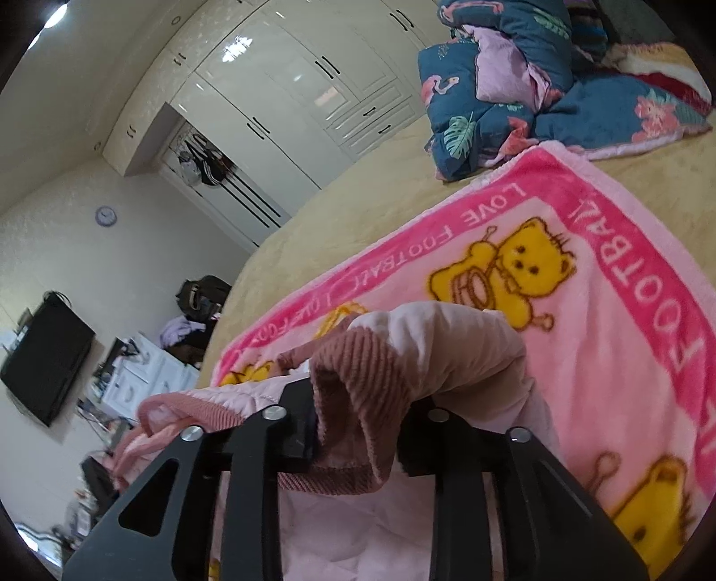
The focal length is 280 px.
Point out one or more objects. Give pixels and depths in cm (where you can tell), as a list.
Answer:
- quilt [514, 90]: 42.0 cm
- wall TV [44, 362]
- ribbed hem [358, 393]: 7.3 cm

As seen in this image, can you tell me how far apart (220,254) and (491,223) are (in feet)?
10.174

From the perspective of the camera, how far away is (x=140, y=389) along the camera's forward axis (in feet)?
3.866

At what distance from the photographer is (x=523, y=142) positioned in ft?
1.360

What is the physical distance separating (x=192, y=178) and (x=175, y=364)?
2.294 metres

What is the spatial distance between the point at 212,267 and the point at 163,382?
163.4 cm

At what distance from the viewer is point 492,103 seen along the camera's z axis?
461 mm

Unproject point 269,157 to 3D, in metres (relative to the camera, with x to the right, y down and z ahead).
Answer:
(-0.770, -1.215, 2.138)

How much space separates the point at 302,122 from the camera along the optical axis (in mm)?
1975

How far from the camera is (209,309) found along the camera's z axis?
197.4cm

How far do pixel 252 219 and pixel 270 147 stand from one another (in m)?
1.238

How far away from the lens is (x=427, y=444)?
0.236 feet

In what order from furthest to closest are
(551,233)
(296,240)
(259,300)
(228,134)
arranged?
(228,134), (296,240), (259,300), (551,233)

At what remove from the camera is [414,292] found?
42.7 cm

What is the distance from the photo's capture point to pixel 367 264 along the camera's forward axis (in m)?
0.576

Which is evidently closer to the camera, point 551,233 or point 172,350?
point 551,233

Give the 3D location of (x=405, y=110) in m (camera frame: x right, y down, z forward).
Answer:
(0.424, -1.571, 1.940)

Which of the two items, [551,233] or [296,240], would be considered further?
[296,240]
